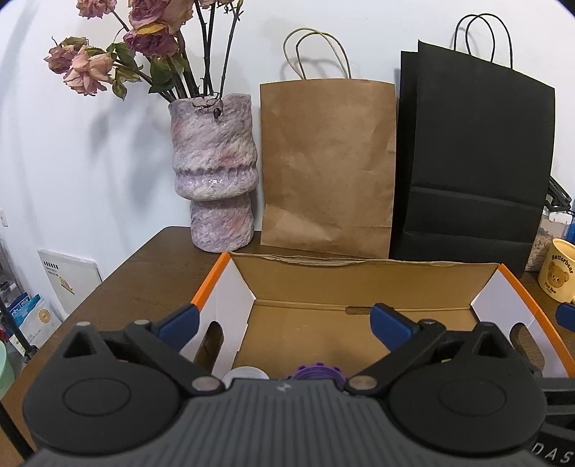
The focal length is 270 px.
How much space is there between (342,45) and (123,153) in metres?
0.488

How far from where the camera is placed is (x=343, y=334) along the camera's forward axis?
0.266 metres

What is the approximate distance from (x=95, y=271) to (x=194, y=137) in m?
0.630

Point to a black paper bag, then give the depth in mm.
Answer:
(471, 161), 285 mm

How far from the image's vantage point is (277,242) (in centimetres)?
43.0

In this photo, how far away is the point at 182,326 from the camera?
0.369 ft

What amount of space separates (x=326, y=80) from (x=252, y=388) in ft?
1.259

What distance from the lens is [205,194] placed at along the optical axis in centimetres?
35.7

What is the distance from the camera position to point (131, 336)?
0.078m

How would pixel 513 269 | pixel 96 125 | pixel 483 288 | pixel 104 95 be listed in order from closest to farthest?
1. pixel 483 288
2. pixel 513 269
3. pixel 104 95
4. pixel 96 125

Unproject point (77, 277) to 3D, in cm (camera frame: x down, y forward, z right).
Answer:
(12.9, 71.4, -71.5)

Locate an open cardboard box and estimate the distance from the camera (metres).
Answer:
(359, 266), 0.271 metres

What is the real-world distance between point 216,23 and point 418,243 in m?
0.494

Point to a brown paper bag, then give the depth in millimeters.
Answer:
(327, 165), 371 millimeters

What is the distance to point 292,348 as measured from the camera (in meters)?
0.250

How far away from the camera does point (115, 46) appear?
267 mm

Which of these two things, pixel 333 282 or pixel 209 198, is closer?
pixel 333 282

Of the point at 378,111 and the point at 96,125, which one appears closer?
the point at 378,111

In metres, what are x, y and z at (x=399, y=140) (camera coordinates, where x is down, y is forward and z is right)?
(-0.146, 0.350, 0.167)

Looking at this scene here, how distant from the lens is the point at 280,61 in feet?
1.210

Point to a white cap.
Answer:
[244, 374]

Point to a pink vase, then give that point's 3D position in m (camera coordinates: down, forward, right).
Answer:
(213, 172), at (-0.092, 0.349, -0.098)
